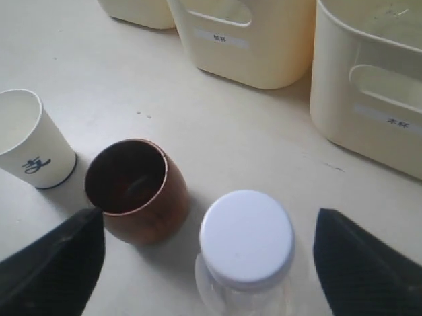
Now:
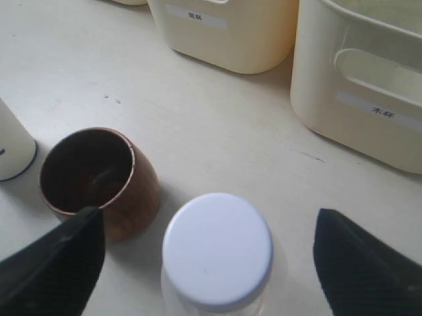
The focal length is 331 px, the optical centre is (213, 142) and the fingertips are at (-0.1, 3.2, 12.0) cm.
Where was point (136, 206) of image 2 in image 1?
[169, 210]
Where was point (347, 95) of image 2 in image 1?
[363, 107]
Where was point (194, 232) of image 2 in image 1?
[228, 222]
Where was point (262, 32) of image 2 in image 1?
[281, 51]
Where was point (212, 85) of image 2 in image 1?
[235, 100]
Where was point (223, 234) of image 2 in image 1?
[251, 224]
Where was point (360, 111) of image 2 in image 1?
[376, 122]
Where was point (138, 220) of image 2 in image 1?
[170, 224]
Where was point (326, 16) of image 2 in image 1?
[339, 36]
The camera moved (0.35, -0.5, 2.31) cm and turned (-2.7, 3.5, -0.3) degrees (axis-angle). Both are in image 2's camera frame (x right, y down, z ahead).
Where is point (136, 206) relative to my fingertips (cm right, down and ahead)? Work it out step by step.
Same point in image 1: (169, 210)
Lens distortion: small
With the camera's turn undone = (169, 210) rotated by (2.7, -3.5, 0.3) degrees = (148, 194)
Disparity in x = 148 - 136 = 12 px
Pixels from centre = 148 - 213 = -65 px
Depth = (focal length * move right - pixels from centre * move ahead) / disparity = (331 * 0.35 - (-65) * 2.31) / 12 = (115.85 - (-150.15)) / 12 = 266 / 12 = 22.2 cm
Right of the camera = (x - centre x) * depth / focal length = (136 - 213) * 22.2 / 331 = -5.2 cm
Down from the camera = (y - centre y) * depth / focal length = (206 - 142) * 22.2 / 331 = 4.3 cm
Offset = (right, down, depth) - fingertips = (-5.2, 4.3, 22.2) - (-0.1, 3.2, 12.0) = (-5.1, 1.1, 10.2) cm
Between the fingers? no
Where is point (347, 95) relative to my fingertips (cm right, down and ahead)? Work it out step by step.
Same point in image 1: (363, 107)
Lens distortion: small
With the camera's turn undone = (363, 107) rotated by (2.7, -3.5, 0.3) degrees = (340, 93)
Disparity in x = 340 - 347 = -7 px, too small to triangulate
Depth by eye ≈ 24.4 cm
Right of the camera = (x - centre x) * depth / focal length = (347 - 213) * 24.4 / 331 = 9.9 cm
Down from the camera = (y - centre y) * depth / focal length = (95 - 142) * 24.4 / 331 = -3.5 cm
Offset = (right, down, depth) - fingertips = (9.9, -3.5, 24.4) - (-0.1, 3.2, 12.0) = (10.0, -6.7, 12.4) cm
Between the fingers? no
